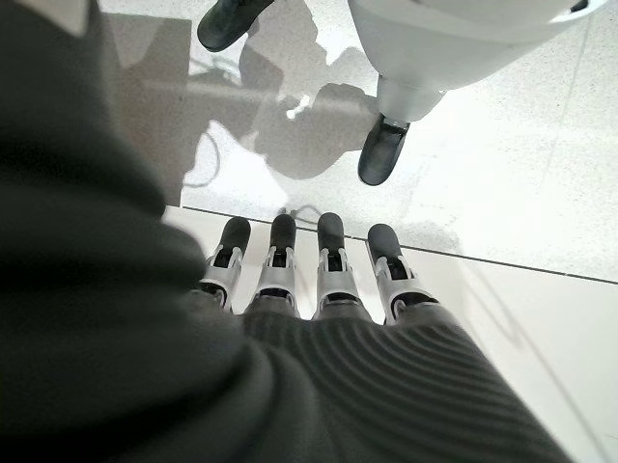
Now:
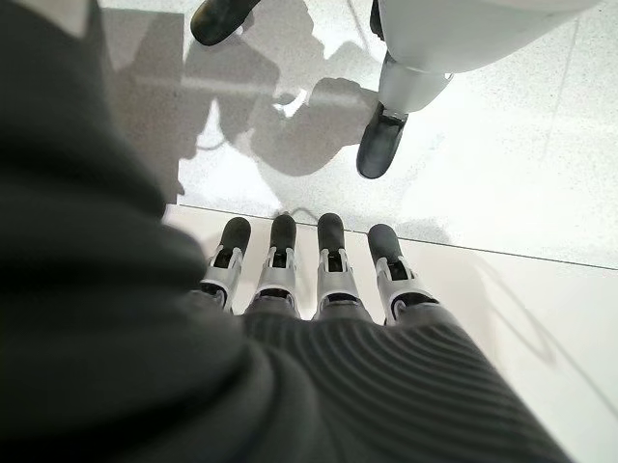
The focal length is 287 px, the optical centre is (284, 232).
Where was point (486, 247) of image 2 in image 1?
[487, 257]
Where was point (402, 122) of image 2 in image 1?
[403, 130]
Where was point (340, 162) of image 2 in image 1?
[341, 168]
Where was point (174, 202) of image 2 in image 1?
[176, 203]
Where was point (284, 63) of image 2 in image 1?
[288, 69]
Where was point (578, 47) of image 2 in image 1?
[587, 57]
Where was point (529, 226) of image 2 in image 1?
[532, 236]
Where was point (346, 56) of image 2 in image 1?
[349, 63]
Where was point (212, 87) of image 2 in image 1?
[218, 91]
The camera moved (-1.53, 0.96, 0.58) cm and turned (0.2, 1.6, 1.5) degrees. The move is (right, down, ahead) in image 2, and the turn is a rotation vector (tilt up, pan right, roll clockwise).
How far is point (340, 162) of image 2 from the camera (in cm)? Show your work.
Match in image 1: (341, 168)
Lens distortion: small
Corrected for the turn = (341, 168) rotated by (-0.2, -1.6, -1.5) degrees = (331, 168)
Disparity in x = 331 - 340 = -9 px, too small to triangulate
Estimated depth ~ 54.0 cm
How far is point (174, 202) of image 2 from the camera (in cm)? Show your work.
Match in image 1: (176, 203)
Lens distortion: small
Corrected for the turn = (176, 203) rotated by (-0.2, -1.6, -1.5) degrees = (166, 207)
Disparity in x = 166 - 174 = -8 px, too small to triangulate
Estimated depth ~ 61.0 cm
